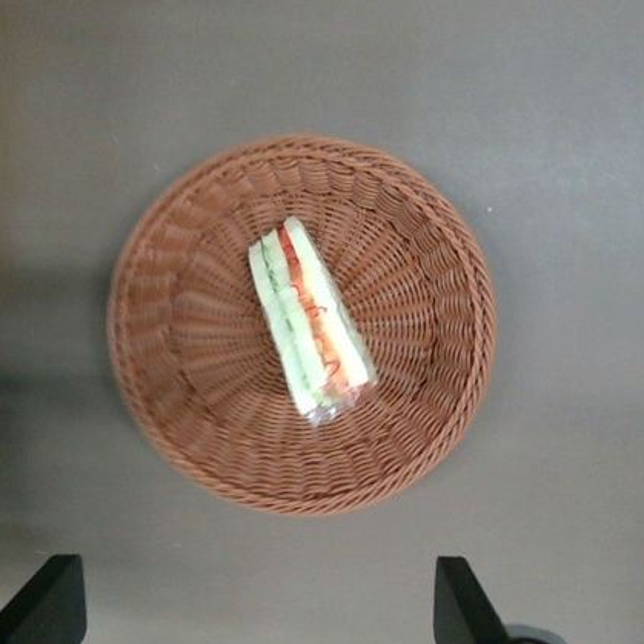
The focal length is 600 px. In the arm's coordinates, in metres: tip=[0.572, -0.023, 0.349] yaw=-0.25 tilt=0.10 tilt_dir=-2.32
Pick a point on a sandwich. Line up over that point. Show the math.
Sandwich: pixel (309, 320)
Spot straight below the gripper: (305, 361)
Offset right in the image ~ 0.002 m
Offset up in the image ~ 0.024 m
Image right, in the arm's axes = (cos(yaw), sin(yaw)) = (cos(-0.25), sin(-0.25)) = (0.969, -0.247)
Image up, in the arm's axes = (-sin(yaw), cos(yaw)) = (0.247, 0.969)
Move = offset right * image right + offset up * image up = 0.002 * (0.969, -0.247) + 0.024 * (0.247, 0.969) = (0.008, 0.023) m
Goal = tip + move = (0.572, -0.023) + (0.008, 0.023) = (0.580, 0.000) m
Distance to move = sqrt(0.008**2 + 0.023**2) = 0.024 m
Lined up already (within 0.02 m)? 0.024 >= 0.02, so no
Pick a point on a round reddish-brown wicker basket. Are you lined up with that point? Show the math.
Round reddish-brown wicker basket: pixel (166, 383)
Spot straight below the gripper: (305, 361)
Offset right in the image ~ -0.121 m
Offset up in the image ~ -0.040 m
Image right, in the arm's axes = (cos(yaw), sin(yaw)) = (cos(-0.25), sin(-0.25)) = (0.969, -0.247)
Image up, in the arm's axes = (-sin(yaw), cos(yaw)) = (0.247, 0.969)
Move = offset right * image right + offset up * image up = -0.121 * (0.969, -0.247) + (-0.040) * (0.247, 0.969) = (-0.127, -0.009) m
Goal = tip + move = (0.572, -0.023) + (-0.127, -0.009) = (0.445, -0.032) m
Distance to move = sqrt((-0.127)**2 + (-0.009)**2) = 0.127 m
Lined up (within 0.02 m)? 0.127 >= 0.02, so no
